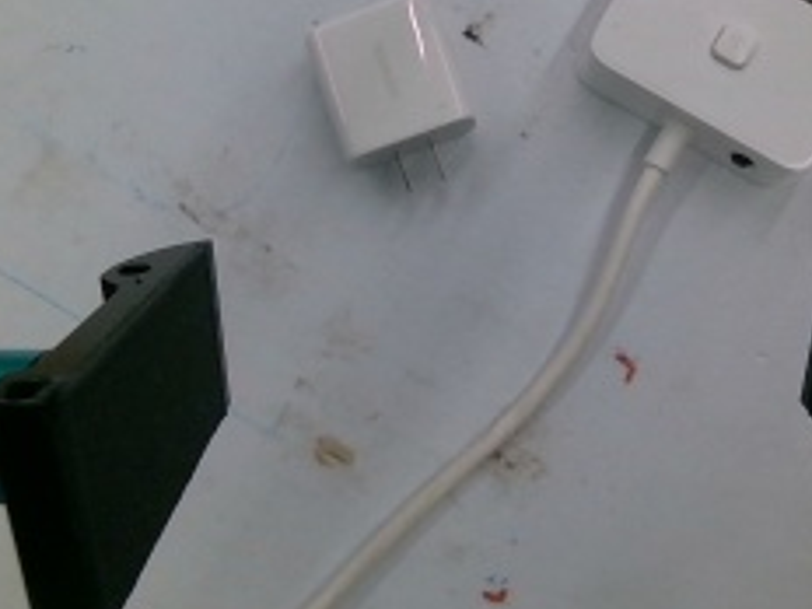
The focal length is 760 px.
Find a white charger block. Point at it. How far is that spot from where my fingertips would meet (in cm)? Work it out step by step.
Where the fingertips would meet: pixel (513, 327), depth: about 11.4 cm
White charger block: pixel (393, 96), depth: about 25.8 cm
Forward = object depth - fingertip depth = 25.8 - 11.4 = 14.4 cm
Right of the fingertips: about -2.8 cm
Down from the fingertips: about -6.9 cm
Straight-line distance = sqrt(forward^2 + right^2 + down^2) = sqrt(14.4^2 + (-2.8)^2 + (-6.9)^2) = 16.2 cm
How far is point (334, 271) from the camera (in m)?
0.283
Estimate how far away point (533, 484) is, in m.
0.278
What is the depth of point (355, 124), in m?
0.258
